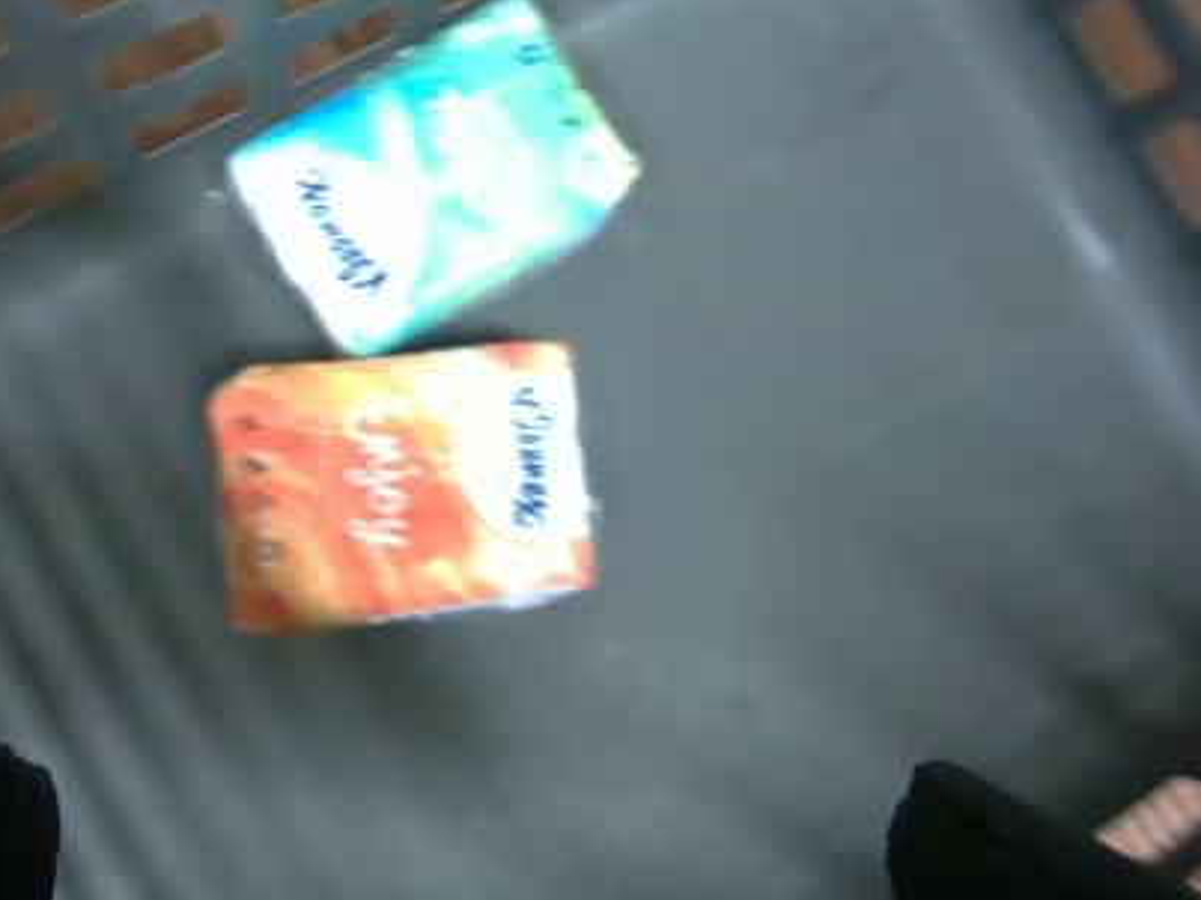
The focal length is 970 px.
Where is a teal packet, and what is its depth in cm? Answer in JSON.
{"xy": [433, 180], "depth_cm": 20.1}
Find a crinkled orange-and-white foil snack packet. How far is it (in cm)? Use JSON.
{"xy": [397, 460], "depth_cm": 20.0}
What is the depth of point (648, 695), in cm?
22.4
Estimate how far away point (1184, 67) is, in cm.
21.1
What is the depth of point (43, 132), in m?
0.180
